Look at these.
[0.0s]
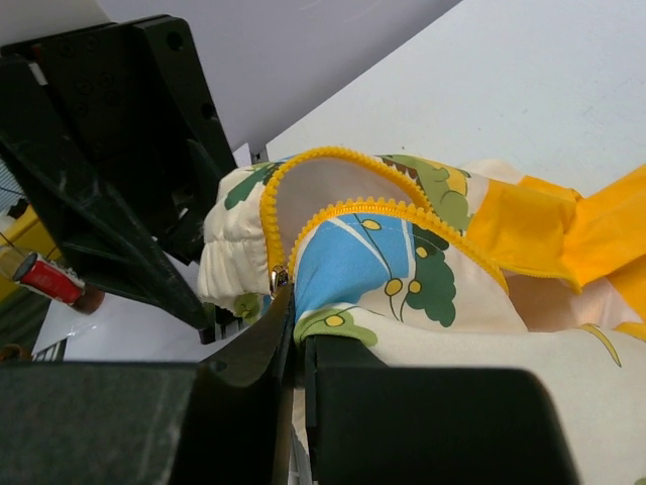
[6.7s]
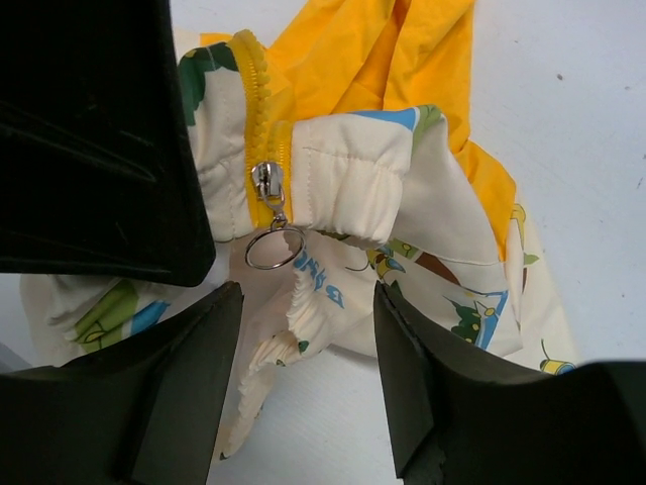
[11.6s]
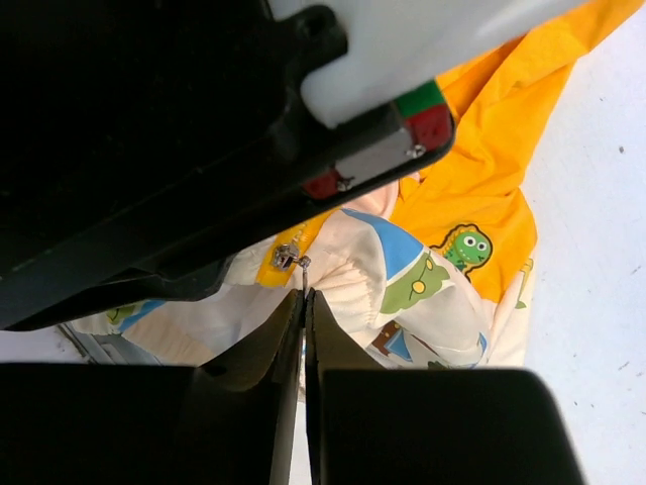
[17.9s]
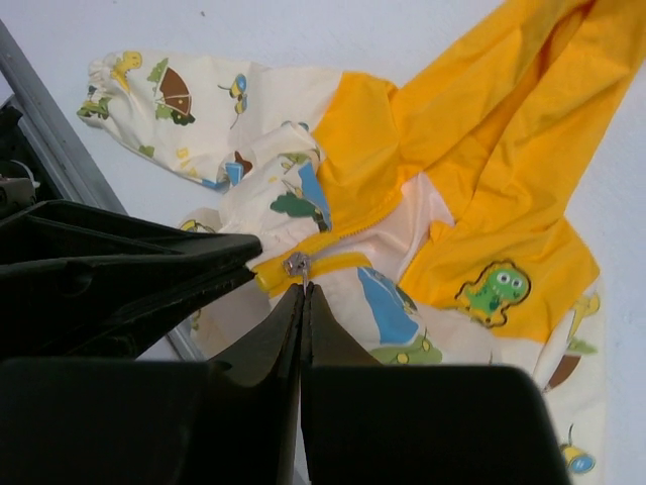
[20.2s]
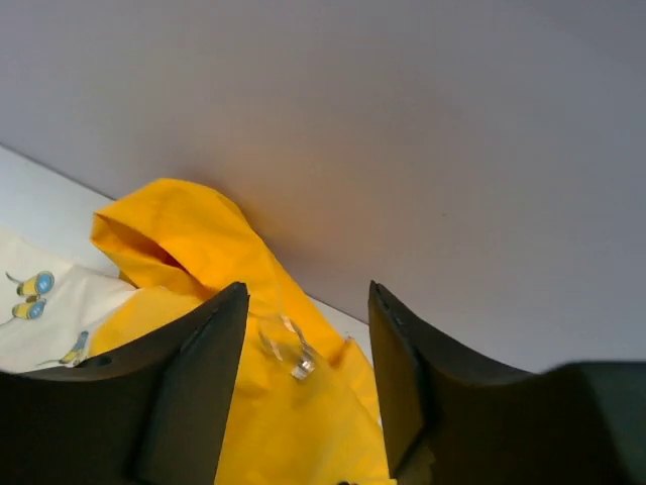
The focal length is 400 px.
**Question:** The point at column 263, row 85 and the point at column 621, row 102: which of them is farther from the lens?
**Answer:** The point at column 263, row 85.

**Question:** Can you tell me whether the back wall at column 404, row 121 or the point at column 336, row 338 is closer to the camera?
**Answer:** The back wall at column 404, row 121.

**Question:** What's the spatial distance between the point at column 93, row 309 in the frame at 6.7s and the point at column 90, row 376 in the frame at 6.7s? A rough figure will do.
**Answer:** 5 centimeters.

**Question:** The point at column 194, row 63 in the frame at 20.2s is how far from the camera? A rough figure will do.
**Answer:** 24 centimeters.

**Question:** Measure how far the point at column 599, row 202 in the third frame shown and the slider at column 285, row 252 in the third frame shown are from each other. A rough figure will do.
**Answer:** 39 centimeters.

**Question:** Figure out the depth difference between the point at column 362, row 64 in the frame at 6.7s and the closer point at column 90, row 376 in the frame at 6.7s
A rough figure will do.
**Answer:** 27 centimeters.

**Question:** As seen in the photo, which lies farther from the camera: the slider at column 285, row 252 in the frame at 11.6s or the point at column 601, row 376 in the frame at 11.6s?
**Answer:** The point at column 601, row 376 in the frame at 11.6s.

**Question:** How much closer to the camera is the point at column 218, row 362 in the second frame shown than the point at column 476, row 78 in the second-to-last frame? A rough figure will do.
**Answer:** 23 centimeters.

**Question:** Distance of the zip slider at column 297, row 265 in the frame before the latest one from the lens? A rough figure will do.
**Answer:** 16 centimeters.

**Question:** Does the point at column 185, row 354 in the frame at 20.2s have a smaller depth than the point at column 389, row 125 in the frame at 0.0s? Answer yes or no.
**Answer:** Yes.

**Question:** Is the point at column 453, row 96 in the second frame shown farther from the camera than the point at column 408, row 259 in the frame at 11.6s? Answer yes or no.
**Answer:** Yes.

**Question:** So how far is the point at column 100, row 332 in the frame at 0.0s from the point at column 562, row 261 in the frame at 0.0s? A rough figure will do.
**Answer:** 75 centimeters.

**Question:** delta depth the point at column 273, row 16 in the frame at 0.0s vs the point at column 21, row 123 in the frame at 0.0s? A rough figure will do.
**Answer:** 52 centimeters.

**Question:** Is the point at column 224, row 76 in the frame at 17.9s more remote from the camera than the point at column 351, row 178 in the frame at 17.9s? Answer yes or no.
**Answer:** Yes.

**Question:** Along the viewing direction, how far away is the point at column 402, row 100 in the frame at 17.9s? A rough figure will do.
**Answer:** 37 centimeters.

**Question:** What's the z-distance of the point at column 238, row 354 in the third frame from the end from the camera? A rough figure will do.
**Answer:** 8 centimeters.

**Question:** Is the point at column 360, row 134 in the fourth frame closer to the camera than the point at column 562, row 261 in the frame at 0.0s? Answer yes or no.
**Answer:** No.

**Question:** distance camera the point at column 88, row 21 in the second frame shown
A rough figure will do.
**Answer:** 7 centimeters.

